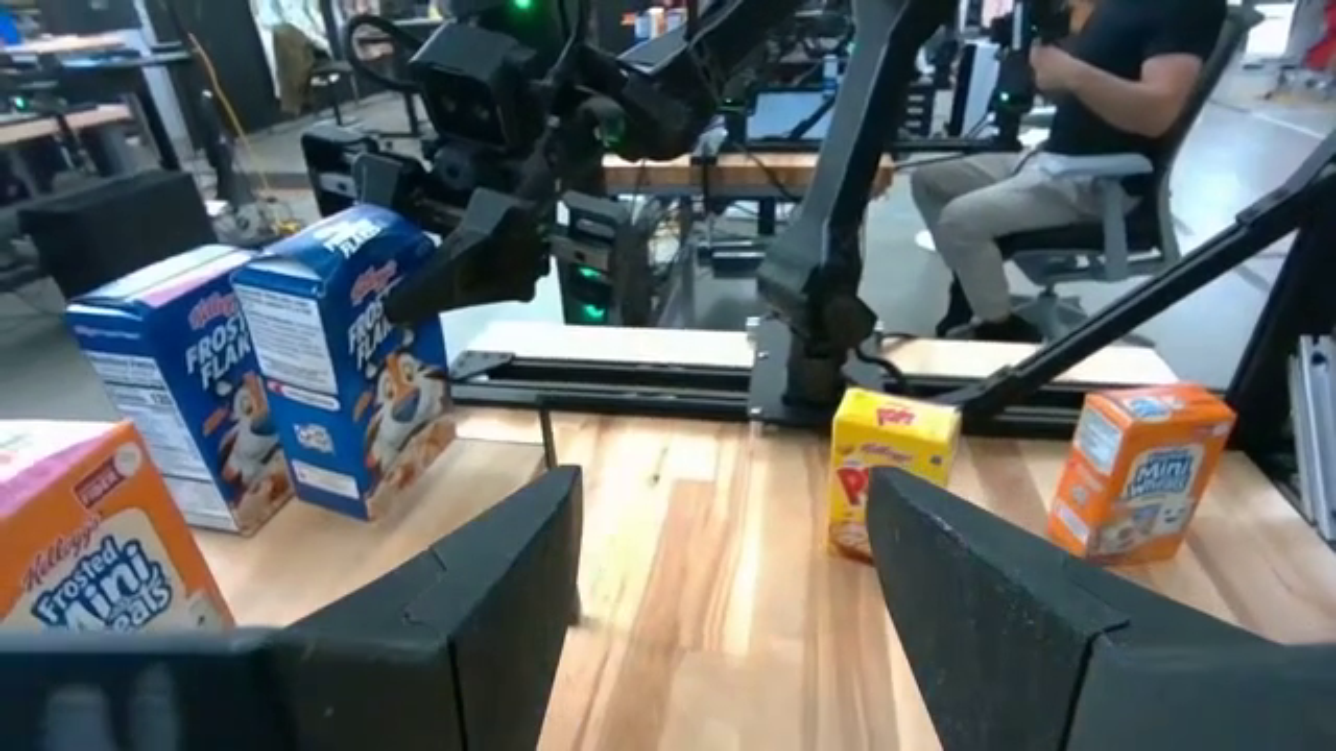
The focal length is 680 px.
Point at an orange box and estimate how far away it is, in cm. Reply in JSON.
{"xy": [1153, 430], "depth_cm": 41.9}
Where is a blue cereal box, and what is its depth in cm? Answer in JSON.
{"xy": [355, 368], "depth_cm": 27.5}
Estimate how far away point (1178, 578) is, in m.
0.464
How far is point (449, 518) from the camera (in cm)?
33.4
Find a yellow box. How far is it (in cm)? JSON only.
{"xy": [892, 430], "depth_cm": 42.6}
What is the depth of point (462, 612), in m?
0.062
